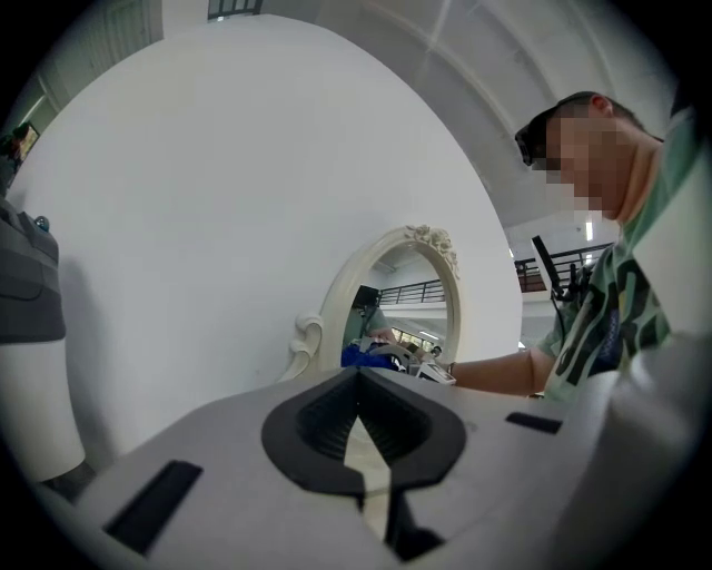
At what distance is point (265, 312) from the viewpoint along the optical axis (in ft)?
1.09

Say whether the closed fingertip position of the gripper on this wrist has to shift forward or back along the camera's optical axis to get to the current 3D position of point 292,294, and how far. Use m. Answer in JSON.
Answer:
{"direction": "forward", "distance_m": 0.254}

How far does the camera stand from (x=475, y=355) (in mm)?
713

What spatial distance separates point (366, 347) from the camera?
42.1 centimetres

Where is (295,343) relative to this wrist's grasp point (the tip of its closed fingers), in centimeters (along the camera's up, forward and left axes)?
(-7.1, 22.4, 13.8)

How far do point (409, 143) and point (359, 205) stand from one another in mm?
550

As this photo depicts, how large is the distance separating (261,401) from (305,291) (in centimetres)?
32.6

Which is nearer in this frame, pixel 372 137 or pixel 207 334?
pixel 207 334

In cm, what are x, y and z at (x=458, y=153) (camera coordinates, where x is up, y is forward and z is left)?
(102.0, 98.1, -78.9)

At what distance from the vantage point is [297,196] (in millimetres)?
388

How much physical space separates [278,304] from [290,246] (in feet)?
0.45

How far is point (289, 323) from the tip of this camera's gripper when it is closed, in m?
0.29

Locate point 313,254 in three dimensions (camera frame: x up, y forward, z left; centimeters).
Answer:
(7.4, 39.5, 10.5)

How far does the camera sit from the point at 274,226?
14.03 inches

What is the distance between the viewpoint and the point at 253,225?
1.099 ft

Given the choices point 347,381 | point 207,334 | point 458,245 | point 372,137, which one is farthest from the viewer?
point 458,245

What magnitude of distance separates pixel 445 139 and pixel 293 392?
1.54 m

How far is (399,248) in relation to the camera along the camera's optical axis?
49.1cm

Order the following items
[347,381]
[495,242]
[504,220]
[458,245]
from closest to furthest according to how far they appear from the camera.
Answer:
[347,381]
[458,245]
[495,242]
[504,220]

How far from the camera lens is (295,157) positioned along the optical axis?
0.39m

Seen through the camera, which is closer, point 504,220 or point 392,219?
point 392,219

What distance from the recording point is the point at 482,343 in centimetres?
75.7

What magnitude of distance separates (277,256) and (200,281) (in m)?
0.18

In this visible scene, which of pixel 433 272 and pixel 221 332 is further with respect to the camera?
pixel 433 272

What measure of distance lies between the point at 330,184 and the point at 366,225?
157mm

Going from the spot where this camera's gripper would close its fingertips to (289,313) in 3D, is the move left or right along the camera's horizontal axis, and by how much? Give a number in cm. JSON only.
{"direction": "left", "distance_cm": 15.7}

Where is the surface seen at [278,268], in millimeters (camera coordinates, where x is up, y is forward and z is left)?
(36, 355, 174)
